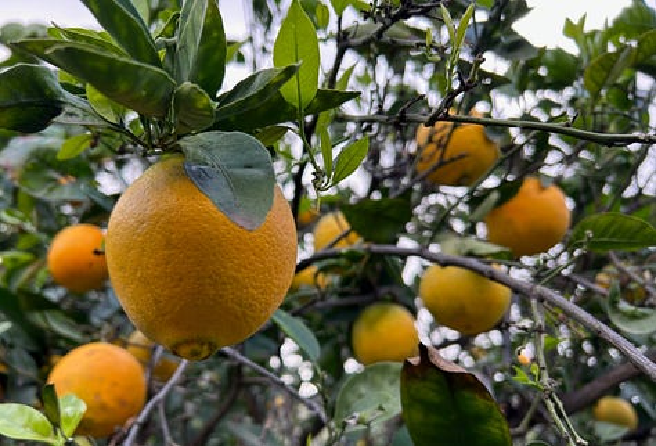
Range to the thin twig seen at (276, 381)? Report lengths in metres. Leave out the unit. 0.693
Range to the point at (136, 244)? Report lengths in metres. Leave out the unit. 0.477
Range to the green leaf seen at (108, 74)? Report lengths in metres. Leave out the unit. 0.411
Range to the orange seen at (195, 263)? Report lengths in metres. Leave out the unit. 0.468
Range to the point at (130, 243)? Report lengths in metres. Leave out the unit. 0.479
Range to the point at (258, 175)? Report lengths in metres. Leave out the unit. 0.435
